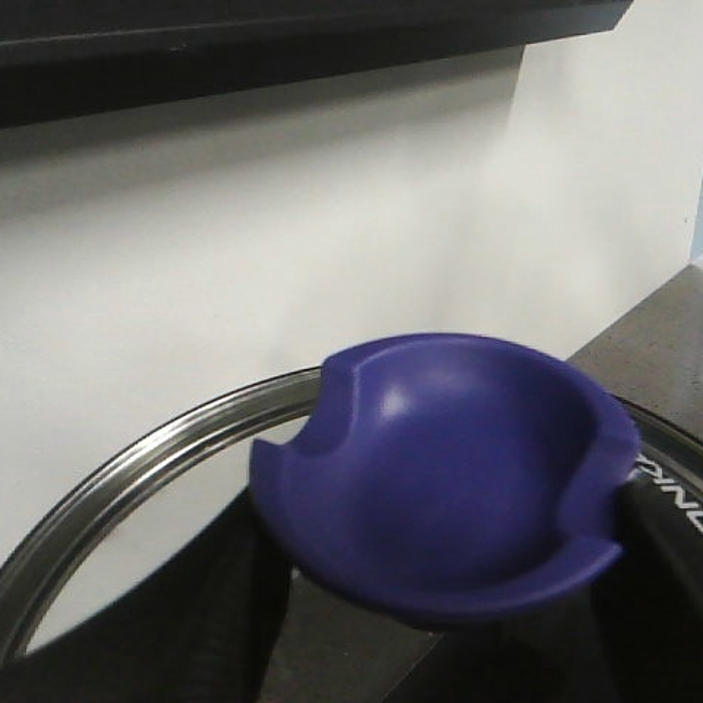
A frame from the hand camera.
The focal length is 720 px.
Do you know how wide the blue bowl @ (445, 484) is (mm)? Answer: My estimate is 55 millimeters.
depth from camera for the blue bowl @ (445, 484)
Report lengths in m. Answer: Around 0.121 meters.
